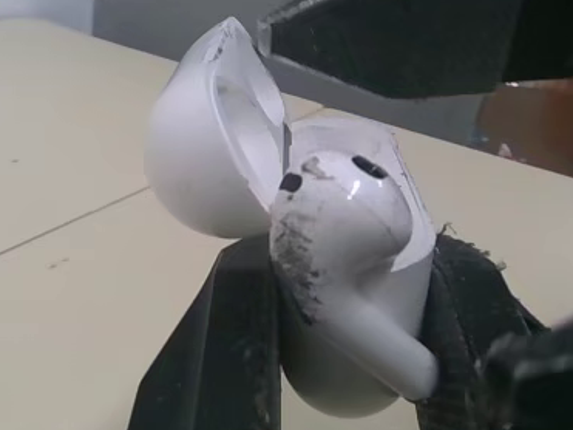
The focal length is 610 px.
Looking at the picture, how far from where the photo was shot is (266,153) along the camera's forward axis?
7.6 centimetres

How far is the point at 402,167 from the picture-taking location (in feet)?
0.251

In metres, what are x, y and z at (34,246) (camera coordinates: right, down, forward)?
(-0.116, 0.015, 0.281)

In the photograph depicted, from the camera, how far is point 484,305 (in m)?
0.066

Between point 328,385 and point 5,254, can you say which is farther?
point 5,254

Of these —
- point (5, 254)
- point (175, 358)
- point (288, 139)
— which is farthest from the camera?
point (5, 254)

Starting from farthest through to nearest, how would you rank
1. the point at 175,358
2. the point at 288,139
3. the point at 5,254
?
the point at 5,254, the point at 288,139, the point at 175,358

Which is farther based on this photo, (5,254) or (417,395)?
(5,254)

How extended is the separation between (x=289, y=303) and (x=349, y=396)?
0.59 inches

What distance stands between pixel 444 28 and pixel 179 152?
0.056 metres

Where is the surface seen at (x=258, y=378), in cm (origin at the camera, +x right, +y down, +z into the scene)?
(-0.3, 1.6, 6.0)

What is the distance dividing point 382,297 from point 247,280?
0.049ft

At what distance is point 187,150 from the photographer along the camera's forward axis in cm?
6.9

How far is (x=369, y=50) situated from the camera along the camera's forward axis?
99 millimetres

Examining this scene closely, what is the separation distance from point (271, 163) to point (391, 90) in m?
0.039

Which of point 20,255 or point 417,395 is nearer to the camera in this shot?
point 417,395

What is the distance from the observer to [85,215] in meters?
0.316

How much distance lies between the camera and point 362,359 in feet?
0.224

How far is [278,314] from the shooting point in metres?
0.073

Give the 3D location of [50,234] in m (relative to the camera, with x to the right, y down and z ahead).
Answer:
(-0.113, 0.009, 0.292)

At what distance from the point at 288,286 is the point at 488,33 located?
65 mm

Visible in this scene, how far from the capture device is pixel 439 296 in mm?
69

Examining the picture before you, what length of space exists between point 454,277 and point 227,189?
0.028 m
